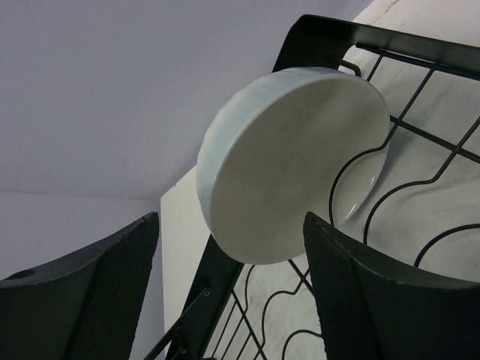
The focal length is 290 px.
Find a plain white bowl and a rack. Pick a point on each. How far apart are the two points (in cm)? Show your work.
Plain white bowl: at (293, 161), depth ≈ 16.5 cm
Rack: at (322, 30), depth ≈ 17.4 cm
Difference across the image ≈ 8.2 cm
Depth difference = 17.4 - 16.5 = 0.9 cm
Distance = √(difference across the image² + depth difference²) = √(8.2² + 0.9²) = 8.2 cm
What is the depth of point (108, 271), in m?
0.091
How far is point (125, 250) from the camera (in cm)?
10.4
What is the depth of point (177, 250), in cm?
53.3
